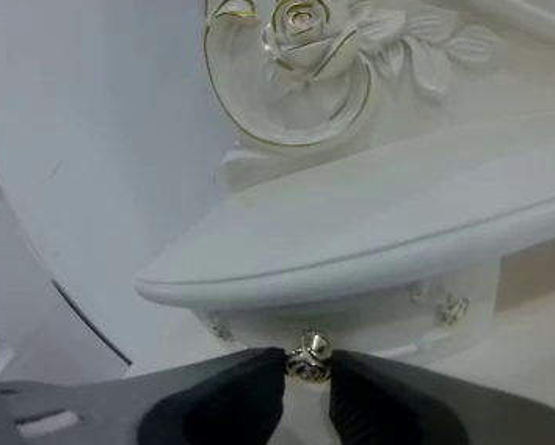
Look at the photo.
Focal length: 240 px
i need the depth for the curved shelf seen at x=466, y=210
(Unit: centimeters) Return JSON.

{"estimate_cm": 5.6}

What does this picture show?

A gripper's dark fingers are closed around a shiny ornate knob on a small white drawer, beneath a white ledge and a carved rose decoration with gold trim.

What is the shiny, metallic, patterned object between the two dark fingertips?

It is an ornate drawer knob.

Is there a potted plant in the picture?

No, there is no potted plant in the picture.

